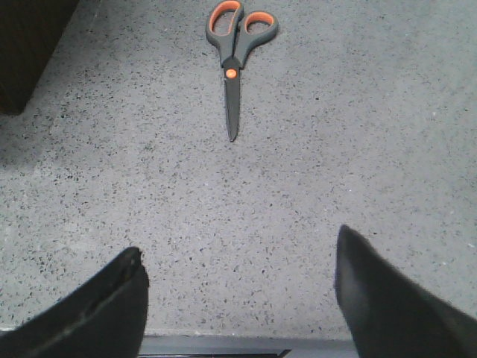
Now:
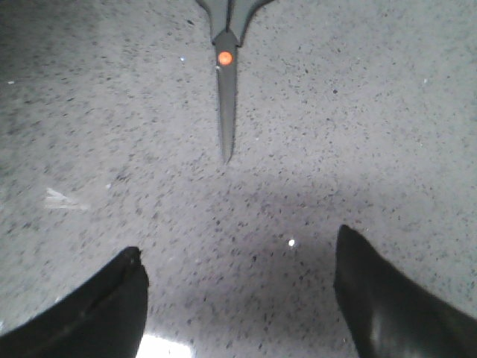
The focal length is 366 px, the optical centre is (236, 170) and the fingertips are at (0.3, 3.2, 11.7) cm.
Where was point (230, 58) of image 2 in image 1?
[235, 73]
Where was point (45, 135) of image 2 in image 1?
[89, 119]
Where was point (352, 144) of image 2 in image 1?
[333, 132]
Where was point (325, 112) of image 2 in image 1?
[310, 111]
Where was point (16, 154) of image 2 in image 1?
[65, 130]
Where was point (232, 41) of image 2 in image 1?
[237, 64]
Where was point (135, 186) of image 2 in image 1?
[159, 154]
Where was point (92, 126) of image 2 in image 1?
[126, 114]
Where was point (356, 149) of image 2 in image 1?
[336, 135]
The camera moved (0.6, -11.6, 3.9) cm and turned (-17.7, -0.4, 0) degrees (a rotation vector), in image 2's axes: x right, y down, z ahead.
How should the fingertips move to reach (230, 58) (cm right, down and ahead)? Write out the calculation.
In image 1: (235, 73)
Lens distortion: small
Corrected for the turn = (235, 73) rotated by (17.7, 0.4, 0) degrees = (238, -64)
Shift in y = -64 - 58 = -122 px
Pixels from centre = -64 - 170 = -234 px
Depth = (focal length · move down - pixels from centre · move ahead) / shift = (366 · (-11.6) - (-234) · 3.9) / (-122) = (-4245.6 - (-912.6)) / (-122) = -3333 / (-122) = 27.3 cm
Right of the camera = (x - centre x) · depth / focal length = (230 - 236) · 27.3 / 366 = -0.4 cm
Down from the camera = (y - centre y) · depth / focal length = (58 - 170) · 27.3 / 366 = -8.4 cm
From the fingertips = (right, down, depth) - fingertips = (-0.4, -8.4, 27.3) - (0.3, 3.2, 11.7) = (-0.7, -11.6, 15.6) cm
Between the fingers? no
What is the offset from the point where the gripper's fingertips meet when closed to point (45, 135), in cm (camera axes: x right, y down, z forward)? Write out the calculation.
In image 1: (89, 119)
Lens distortion: small
Corrected for the turn = (89, 119) rotated by (17.7, 0.4, 0) degrees = (78, -5)
Shift in y = -5 - 135 = -140 px
Pixels from centre = -5 - 170 = -175 px
Depth = (focal length · move down - pixels from centre · move ahead) / shift = (366 · (-11.6) - (-175) · 3.9) / (-140) = (-4245.6 - (-682.5)) / (-140) = -3563.1 / (-140) = 25.5 cm
Right of the camera ≈ -13.1 cm
Down from the camera ≈ -2.4 cm
From the fingertips = (right, down, depth) - fingertips = (-13.1, -2.4, 25.5) - (0.3, 3.2, 11.7) = (-13.4, -5.6, 13.8) cm
Between the fingers? no
